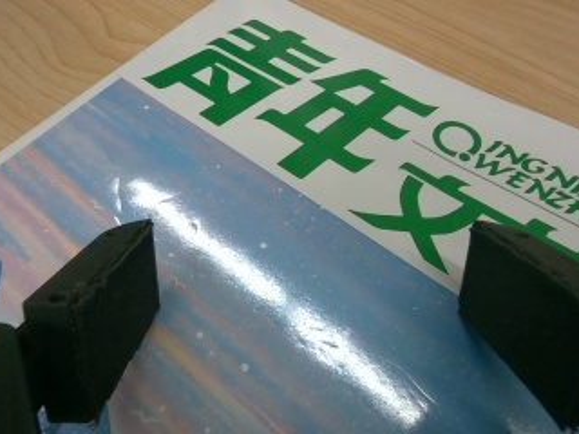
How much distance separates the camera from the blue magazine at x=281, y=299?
10.2cm

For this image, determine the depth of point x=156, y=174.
12.0cm

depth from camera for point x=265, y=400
9.0cm

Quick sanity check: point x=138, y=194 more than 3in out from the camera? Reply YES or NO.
YES

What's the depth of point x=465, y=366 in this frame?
9.5cm

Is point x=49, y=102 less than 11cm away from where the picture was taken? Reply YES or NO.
NO

